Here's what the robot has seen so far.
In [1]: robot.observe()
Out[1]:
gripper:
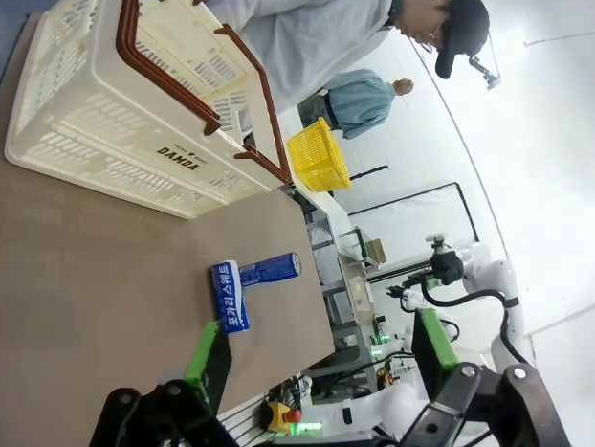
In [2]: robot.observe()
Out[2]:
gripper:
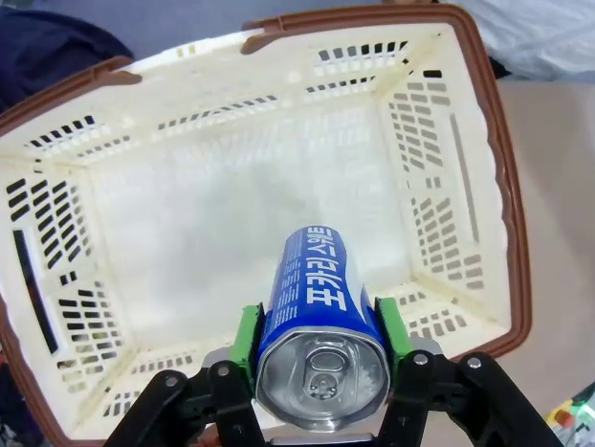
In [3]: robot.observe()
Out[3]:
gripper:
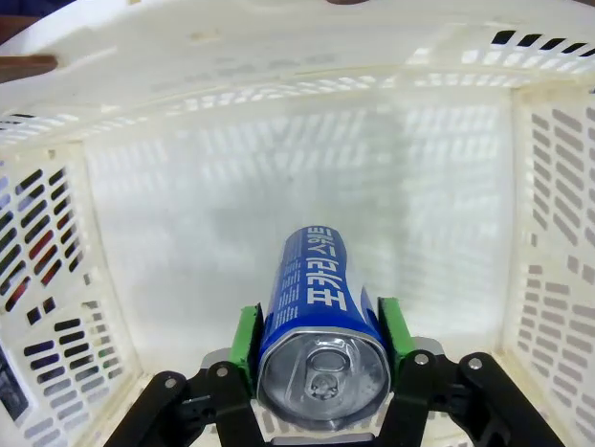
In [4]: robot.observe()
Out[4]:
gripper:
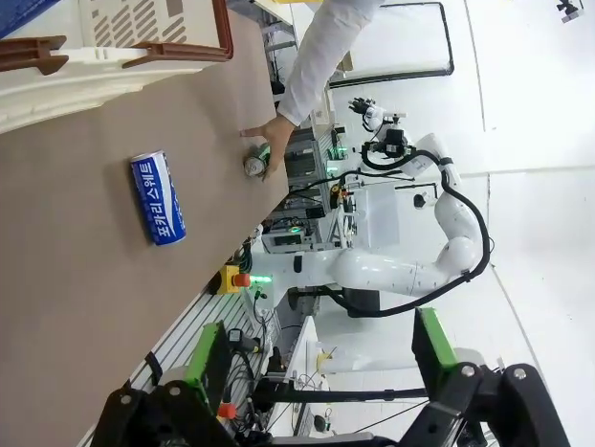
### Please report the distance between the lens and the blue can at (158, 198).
About 18.0 inches.

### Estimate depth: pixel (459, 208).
About 38.7 inches.

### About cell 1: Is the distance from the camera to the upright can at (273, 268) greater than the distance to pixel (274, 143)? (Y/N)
Y.

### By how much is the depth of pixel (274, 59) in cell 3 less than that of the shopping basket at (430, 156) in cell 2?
7.4 inches.

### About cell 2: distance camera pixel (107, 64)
About 6.8 inches.

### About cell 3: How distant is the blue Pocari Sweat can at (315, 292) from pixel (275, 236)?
About 5.4 inches.

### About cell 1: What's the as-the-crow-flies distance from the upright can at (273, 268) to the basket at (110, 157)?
About 15.7 inches.

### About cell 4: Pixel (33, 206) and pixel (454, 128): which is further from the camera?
Pixel (454, 128).

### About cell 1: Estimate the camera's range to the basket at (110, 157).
About 13.7 inches.

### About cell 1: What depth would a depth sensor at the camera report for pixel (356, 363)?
About 98.0 inches.

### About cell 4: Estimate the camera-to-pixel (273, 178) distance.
About 41.2 inches.

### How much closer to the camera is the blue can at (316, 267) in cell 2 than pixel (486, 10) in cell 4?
112.6 inches.

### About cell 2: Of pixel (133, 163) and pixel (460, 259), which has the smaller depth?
Pixel (460, 259).

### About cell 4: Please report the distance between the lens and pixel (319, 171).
About 100.4 inches.

